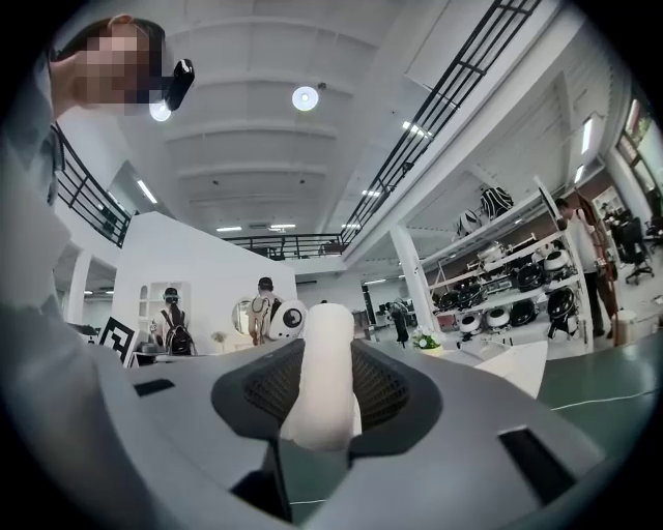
Is point (247,194) nearer the camera than point (271,223), or is it the reverse?
Closer: point (247,194)
Depth comparison between point (212,145) and point (270,201): which is farther?
I think point (270,201).
Not the pixel distance, the real one: how far is point (271,223) from point (343,162)? Roughly is fine.
~5.0 metres
Which is more close to camera, point (443,202) or point (343,162)?
That would be point (443,202).
Point (197,202) is how far from the camera? Roughly is fine.
It's 5.3 metres away.
